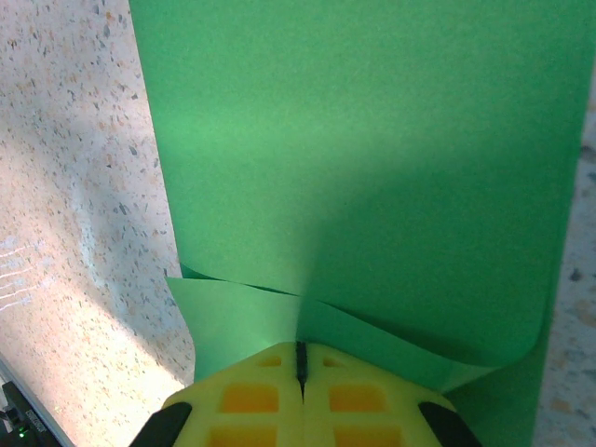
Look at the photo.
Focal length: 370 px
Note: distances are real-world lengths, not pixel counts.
How much distance lies between pixel (x=245, y=93) and pixel (x=205, y=316), point to point? Roughly is fine. 72 mm.
Do you think pixel (x=45, y=399) or pixel (x=272, y=48) is closer to the camera? Pixel (x=272, y=48).
pixel (x=205, y=316) or pixel (x=68, y=294) nearer to camera Pixel (x=205, y=316).
How far away does pixel (x=306, y=274) sit from the point where this was shot? Roughly is fine. 85 mm.
Where along the depth axis is pixel (x=122, y=227), counting from the camera? Roughly is fine. 138 mm.
